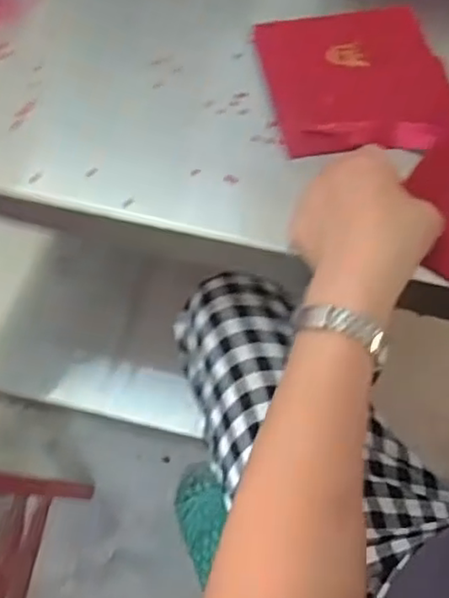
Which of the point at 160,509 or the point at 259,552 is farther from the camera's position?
the point at 160,509

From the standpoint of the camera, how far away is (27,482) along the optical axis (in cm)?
91.9

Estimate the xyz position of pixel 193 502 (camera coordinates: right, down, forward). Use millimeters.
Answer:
(-52, 338, 1121)

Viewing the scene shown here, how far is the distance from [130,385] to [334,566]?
28.64 inches

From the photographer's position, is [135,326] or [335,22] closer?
[335,22]

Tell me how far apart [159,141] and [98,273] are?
1.803 ft

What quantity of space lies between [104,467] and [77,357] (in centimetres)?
22.0

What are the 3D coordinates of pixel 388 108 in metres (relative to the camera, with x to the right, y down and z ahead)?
(0.123, -0.143, 0.480)

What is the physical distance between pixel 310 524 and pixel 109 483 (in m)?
0.892

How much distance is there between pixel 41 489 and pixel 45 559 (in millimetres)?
180

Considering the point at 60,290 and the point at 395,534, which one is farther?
the point at 60,290

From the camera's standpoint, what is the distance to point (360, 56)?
51.7 cm

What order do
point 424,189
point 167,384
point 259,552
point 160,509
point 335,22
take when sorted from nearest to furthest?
point 259,552 → point 424,189 → point 335,22 → point 167,384 → point 160,509

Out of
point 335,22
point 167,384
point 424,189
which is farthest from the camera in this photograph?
point 167,384

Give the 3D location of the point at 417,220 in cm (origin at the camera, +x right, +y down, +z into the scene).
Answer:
(11.5, -4.7, 38.6)

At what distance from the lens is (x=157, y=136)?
1.605 ft

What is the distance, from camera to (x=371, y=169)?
387 millimetres

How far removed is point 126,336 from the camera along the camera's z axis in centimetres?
105.2

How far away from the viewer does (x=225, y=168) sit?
0.479 m

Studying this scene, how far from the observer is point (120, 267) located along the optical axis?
3.301 feet

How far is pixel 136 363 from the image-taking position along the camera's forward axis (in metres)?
1.065

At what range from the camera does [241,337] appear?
0.572m

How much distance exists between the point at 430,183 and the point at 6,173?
0.308 m
